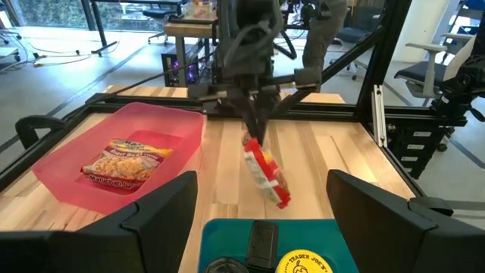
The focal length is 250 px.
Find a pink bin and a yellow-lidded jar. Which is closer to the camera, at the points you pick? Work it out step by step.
Pink bin: pixel (164, 127), depth ≈ 56.8 cm
Yellow-lidded jar: pixel (301, 261), depth ≈ 21.5 cm
Depths: 21.5 < 56.8
Answer: yellow-lidded jar
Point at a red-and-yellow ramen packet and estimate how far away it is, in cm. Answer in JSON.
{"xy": [125, 165], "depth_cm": 39.9}
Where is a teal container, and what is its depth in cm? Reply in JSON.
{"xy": [314, 235], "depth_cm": 31.5}
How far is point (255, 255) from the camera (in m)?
0.25
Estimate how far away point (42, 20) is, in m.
4.12
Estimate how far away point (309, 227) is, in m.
0.31
